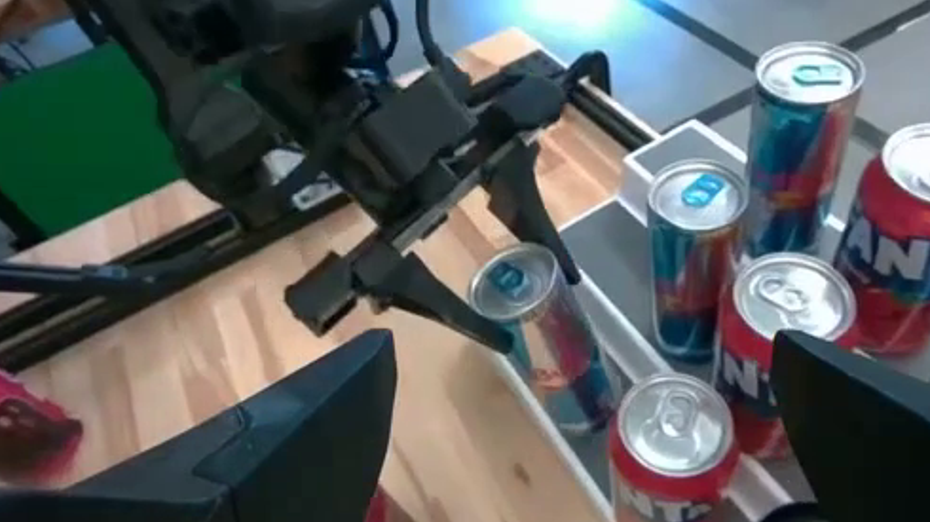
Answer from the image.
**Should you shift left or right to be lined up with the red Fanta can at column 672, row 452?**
Right

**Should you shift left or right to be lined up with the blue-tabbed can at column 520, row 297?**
Left

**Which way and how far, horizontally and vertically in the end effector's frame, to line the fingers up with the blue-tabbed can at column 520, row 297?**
Left by 0.9 inches, then down by 2.9 inches

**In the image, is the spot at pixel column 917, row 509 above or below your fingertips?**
Below

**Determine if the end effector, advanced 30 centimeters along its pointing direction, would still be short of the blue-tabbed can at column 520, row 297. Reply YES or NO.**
NO

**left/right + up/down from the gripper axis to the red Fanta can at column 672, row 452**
Right by 2.0 inches, then down by 5.2 inches

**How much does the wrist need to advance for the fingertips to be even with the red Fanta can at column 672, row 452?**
5.6 inches

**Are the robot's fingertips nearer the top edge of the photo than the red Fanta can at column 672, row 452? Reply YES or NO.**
YES

